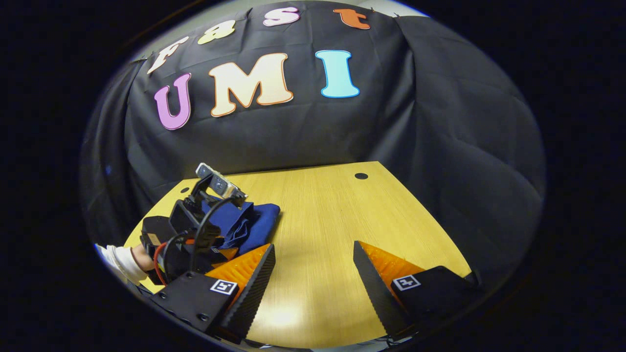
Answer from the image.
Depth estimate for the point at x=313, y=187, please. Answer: Depth: 576 millimetres.
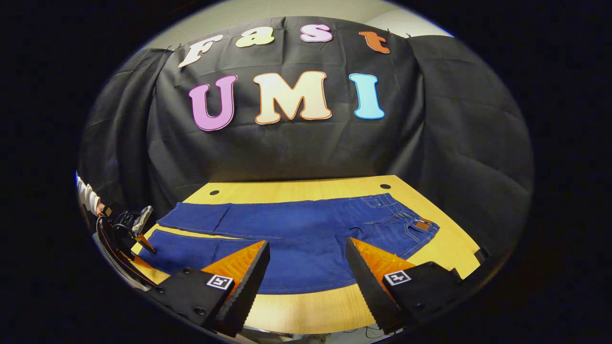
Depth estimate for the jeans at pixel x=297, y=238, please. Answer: Depth: 380 millimetres.
